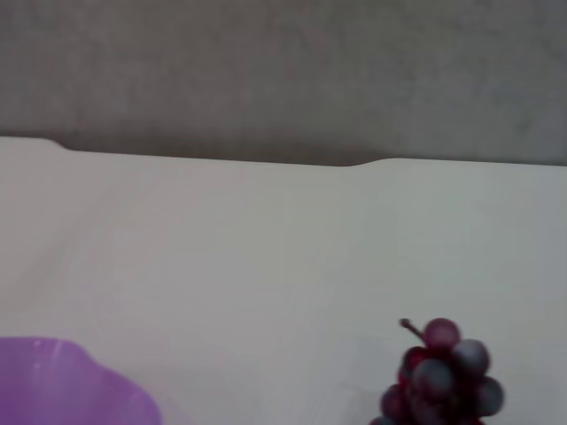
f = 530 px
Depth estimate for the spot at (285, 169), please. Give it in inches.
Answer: 21.8
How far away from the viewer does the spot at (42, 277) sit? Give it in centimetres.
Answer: 44.1
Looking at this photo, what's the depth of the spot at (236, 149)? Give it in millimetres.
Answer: 604
